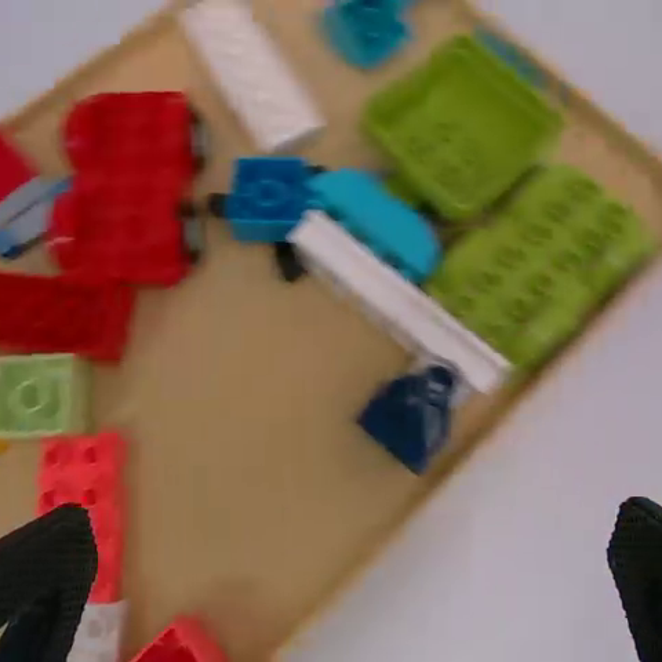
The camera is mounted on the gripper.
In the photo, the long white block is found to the right of the gripper.
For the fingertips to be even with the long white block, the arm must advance 12.7 cm.
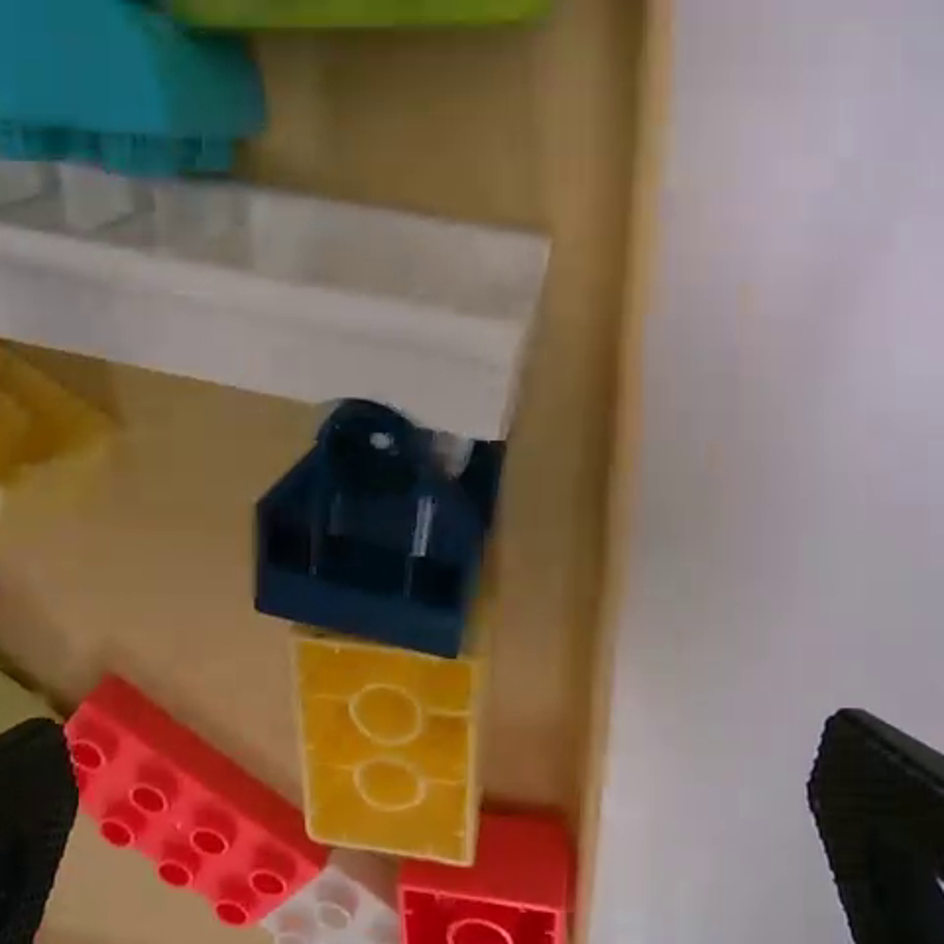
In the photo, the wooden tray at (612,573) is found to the right of the gripper.
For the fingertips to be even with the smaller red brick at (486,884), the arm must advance 2.8 cm.
